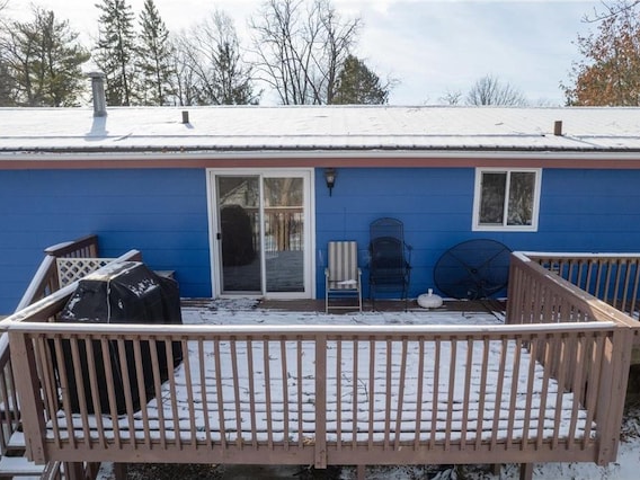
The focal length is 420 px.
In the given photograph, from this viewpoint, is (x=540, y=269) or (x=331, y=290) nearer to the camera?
(x=540, y=269)

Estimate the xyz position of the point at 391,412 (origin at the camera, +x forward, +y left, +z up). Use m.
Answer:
(3.23, -0.55, -1.32)

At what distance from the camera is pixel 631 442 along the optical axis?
464cm

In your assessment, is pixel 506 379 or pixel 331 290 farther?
pixel 331 290

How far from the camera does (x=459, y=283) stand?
5521 millimetres

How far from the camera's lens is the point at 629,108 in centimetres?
819

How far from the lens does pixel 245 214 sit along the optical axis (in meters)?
5.70

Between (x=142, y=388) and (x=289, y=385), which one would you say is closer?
(x=142, y=388)

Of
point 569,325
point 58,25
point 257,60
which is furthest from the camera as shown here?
point 257,60

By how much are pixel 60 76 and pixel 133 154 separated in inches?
689

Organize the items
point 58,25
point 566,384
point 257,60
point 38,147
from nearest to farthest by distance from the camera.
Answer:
point 566,384 → point 38,147 → point 58,25 → point 257,60

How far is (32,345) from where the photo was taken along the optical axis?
299 cm

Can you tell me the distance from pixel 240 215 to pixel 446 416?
12.0ft

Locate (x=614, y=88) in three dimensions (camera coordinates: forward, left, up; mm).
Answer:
(16577, -11572, 5954)

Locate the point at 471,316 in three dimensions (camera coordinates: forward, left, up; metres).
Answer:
(5.17, -1.85, -0.93)

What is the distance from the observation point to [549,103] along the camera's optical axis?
25994 mm

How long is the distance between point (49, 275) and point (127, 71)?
19886 mm

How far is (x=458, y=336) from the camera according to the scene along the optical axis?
2.92m

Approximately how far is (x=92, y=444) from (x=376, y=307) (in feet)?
11.2

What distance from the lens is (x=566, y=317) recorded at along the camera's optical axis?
3.54 meters

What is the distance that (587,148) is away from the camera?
5013mm

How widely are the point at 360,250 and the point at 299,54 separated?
65.4ft

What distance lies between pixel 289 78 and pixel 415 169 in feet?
63.2
